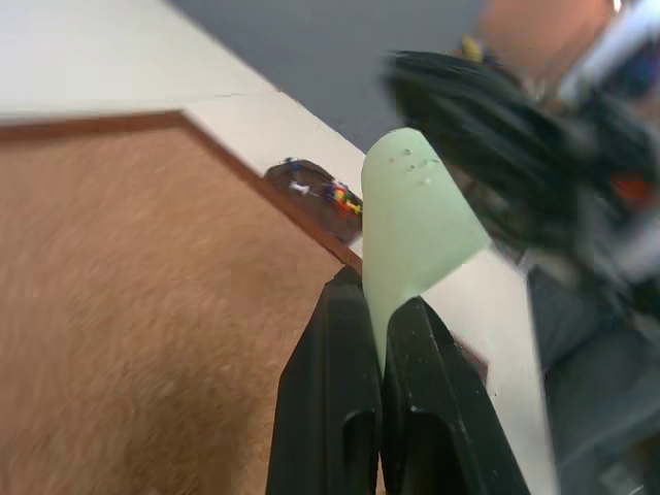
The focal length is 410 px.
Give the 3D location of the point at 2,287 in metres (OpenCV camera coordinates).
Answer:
(-0.115, 0.012, 0.141)

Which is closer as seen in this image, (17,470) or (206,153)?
(17,470)

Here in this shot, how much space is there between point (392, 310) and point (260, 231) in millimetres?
189

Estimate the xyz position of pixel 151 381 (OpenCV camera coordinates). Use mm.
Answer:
(-65, 47, 147)

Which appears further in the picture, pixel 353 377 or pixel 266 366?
pixel 266 366

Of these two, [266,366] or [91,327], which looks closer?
[91,327]

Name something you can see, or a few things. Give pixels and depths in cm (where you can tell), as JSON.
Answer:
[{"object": "note", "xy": [411, 222]}, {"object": "tray", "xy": [315, 188], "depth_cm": 34.3}]

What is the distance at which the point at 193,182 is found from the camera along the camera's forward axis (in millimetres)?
251

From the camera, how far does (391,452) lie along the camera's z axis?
6.3cm

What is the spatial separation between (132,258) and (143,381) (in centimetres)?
6.1

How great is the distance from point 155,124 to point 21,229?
0.14 metres

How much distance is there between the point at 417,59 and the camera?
0.426ft

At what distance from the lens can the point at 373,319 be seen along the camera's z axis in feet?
0.24

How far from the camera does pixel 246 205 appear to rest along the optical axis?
266mm

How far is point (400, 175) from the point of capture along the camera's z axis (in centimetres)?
8.3

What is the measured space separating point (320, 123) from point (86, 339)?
17.33 inches

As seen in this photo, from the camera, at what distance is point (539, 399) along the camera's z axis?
0.33 m

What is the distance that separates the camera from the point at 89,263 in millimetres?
167
